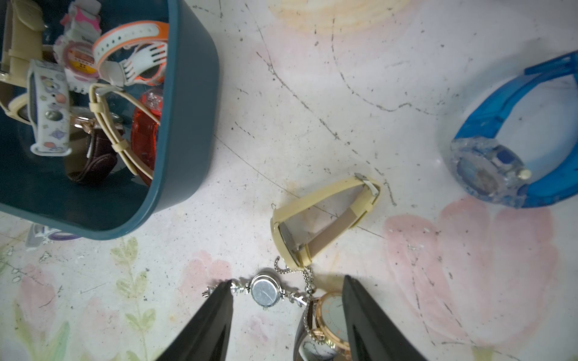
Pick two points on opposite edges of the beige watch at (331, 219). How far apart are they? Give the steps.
Actual span ≈ 7.4 cm
Opposite edges: (275, 245), (378, 198)
Apparent span = √((378 - 275)² + (245 - 198)²) = 113 px
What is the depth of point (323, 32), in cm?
15.0
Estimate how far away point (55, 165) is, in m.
0.21
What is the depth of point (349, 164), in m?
0.15
